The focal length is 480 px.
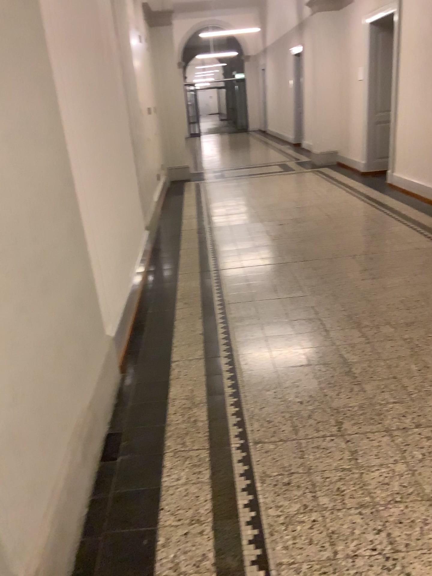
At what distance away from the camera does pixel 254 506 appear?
71.1 inches

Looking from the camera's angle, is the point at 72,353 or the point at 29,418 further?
the point at 72,353

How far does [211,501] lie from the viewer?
1.85m

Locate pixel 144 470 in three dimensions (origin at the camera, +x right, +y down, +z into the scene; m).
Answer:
(-0.30, 0.80, 2.03)

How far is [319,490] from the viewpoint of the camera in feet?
6.07

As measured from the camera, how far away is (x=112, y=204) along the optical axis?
10.9 feet

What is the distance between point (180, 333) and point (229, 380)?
70 cm

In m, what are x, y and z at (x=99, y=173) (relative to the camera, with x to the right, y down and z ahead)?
(-0.73, -0.68, 3.00)

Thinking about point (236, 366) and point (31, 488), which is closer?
point (31, 488)

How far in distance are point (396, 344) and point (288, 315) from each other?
77 cm

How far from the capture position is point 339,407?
7.66 feet

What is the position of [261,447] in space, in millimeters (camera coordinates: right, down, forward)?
(202, 731, 2109)

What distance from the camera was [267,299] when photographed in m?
3.63

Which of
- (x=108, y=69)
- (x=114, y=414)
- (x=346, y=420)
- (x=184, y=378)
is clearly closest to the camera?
(x=346, y=420)

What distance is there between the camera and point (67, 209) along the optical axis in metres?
2.13

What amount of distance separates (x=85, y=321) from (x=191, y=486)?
87 cm

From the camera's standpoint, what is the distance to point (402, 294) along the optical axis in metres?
3.47

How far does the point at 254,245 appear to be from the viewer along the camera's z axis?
4879mm

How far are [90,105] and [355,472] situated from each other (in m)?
2.37

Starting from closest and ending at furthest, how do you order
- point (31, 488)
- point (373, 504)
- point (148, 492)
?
point (31, 488) < point (373, 504) < point (148, 492)

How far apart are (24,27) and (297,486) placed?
2.02 m

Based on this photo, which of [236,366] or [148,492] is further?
[236,366]

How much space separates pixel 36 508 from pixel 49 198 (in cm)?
110
